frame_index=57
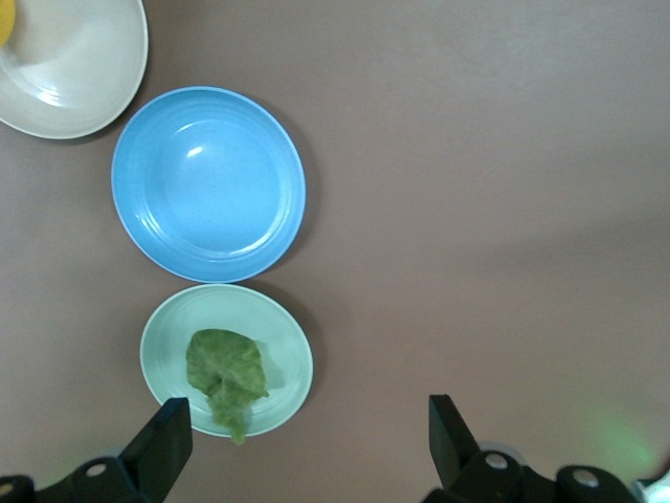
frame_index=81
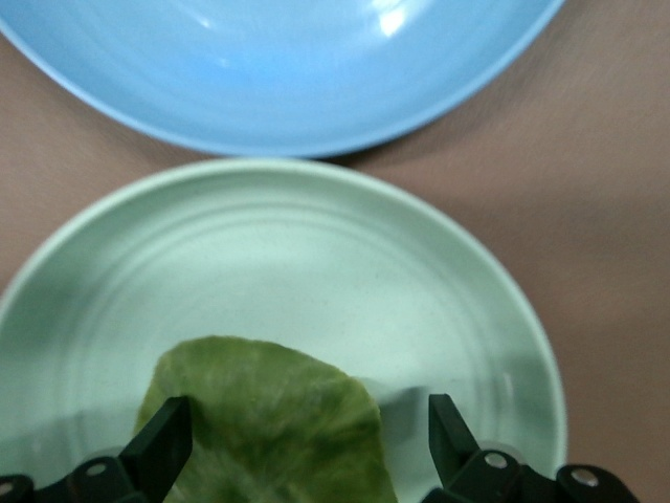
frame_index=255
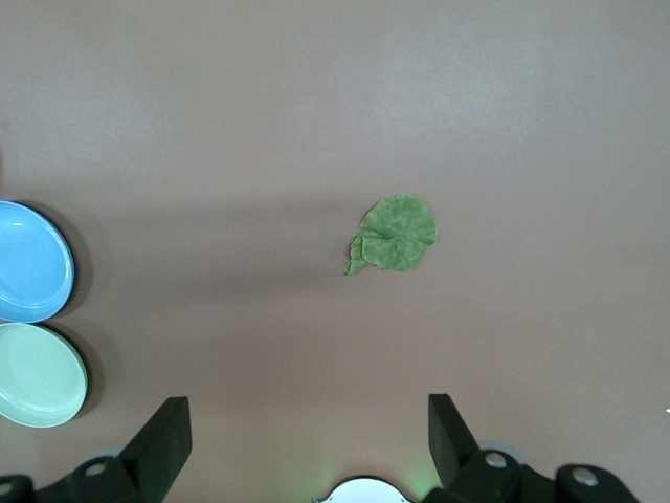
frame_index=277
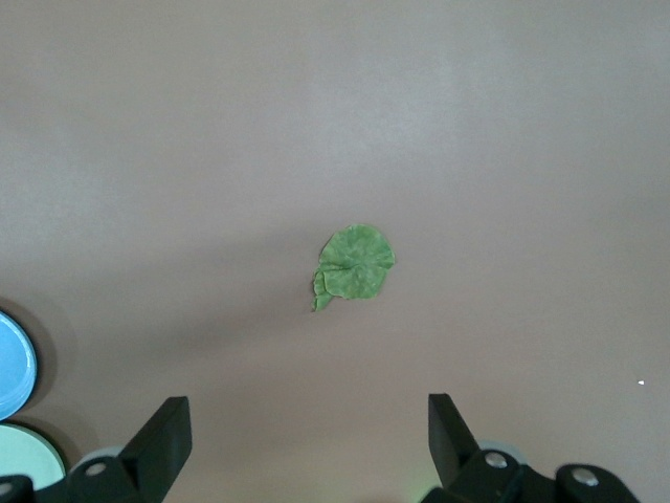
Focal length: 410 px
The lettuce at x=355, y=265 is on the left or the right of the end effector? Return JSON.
{"estimate": "right"}
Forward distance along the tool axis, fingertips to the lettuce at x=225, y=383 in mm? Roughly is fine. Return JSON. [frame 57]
{"estimate_mm": 289}
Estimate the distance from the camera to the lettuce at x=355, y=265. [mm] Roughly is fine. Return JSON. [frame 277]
{"estimate_mm": 599}
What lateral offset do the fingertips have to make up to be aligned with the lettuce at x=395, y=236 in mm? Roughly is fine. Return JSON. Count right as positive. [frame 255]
{"right_mm": 97}
